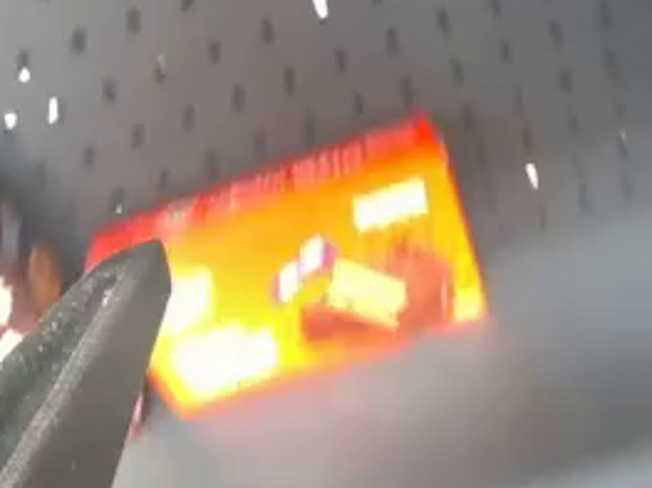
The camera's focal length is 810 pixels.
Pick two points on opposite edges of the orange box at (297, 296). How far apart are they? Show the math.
Physical size: about 10.7 cm
Edges: (256, 175), (323, 369)
Size in the image = sqrt((323 - 256)^2 + (369 - 175)^2) = 205 px
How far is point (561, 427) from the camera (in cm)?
36.9
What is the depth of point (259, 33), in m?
0.346
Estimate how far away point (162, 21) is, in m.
0.333
